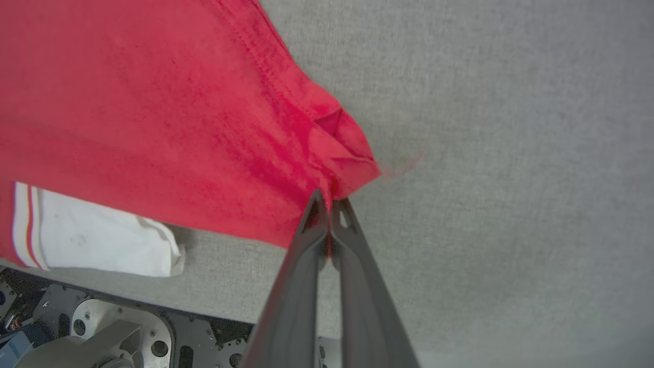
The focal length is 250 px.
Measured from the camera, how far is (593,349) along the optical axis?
0.474 ft

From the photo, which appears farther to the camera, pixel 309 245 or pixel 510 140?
pixel 510 140

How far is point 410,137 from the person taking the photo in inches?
5.41

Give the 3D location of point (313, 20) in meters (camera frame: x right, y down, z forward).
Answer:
(-0.006, -0.086, 0.133)

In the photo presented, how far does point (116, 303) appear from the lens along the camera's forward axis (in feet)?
1.244

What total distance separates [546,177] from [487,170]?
0.034 m

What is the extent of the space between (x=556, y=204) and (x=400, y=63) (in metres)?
0.119

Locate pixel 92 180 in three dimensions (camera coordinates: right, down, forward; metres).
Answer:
(-0.138, 0.000, 0.143)

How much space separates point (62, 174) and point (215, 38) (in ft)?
0.407

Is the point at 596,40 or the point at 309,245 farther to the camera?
the point at 596,40

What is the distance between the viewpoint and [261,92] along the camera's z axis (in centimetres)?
13.3

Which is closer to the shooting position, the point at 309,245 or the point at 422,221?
the point at 309,245

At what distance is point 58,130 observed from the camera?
0.141m

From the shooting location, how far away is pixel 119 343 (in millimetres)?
345

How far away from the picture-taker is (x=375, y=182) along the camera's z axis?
0.462ft

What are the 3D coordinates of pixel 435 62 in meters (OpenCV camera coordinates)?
(0.059, -0.064, 0.133)

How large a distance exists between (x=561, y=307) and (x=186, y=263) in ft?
0.765

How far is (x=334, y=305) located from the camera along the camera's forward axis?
0.497 ft

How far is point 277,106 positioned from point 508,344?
0.199m

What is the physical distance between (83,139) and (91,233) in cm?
5.8

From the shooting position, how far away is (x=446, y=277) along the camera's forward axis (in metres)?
0.146
